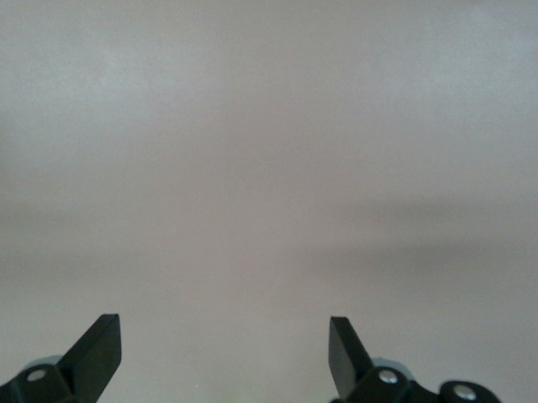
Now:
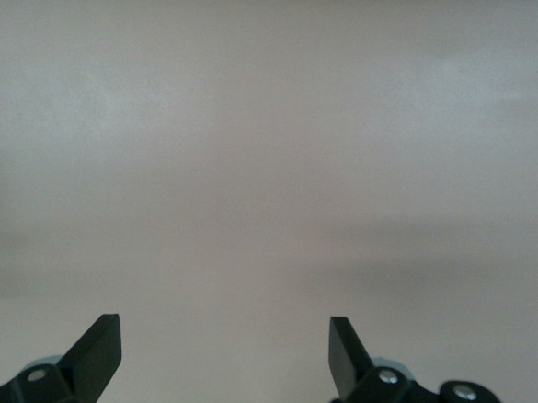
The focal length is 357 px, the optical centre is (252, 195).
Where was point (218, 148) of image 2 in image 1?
[226, 107]
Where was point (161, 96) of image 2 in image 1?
[165, 50]
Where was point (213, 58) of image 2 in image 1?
[220, 8]
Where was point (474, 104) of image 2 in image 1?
[507, 54]
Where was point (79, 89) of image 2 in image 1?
[78, 45]
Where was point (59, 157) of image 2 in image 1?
[60, 119]
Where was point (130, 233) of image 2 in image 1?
[136, 197]
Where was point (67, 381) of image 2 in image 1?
on the gripper
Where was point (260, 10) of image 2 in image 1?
out of view
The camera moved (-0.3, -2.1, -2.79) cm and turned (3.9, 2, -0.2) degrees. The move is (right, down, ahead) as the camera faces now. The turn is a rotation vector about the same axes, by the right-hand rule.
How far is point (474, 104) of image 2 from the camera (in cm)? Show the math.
Match in image 1: (507, 54)
Lens distortion: small
Corrected for the turn = (507, 54) rotated by (-3.9, -2, 0.2) degrees = (483, 85)
Parallax in y = 85 - 104 = -19 px
Pixels from centre = 85 - 195 = -110 px
Depth = (focal length * move down - pixels from centre * move ahead) / parallax = (357 * (-2.1) - (-110) * (-2.79)) / (-19) = (-749.7 - 306.9) / (-19) = -1056.6 / (-19) = 55.6 cm
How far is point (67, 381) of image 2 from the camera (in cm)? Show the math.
Match in image 1: it moves with the camera, so can't triangulate
Depth: about 11.3 cm
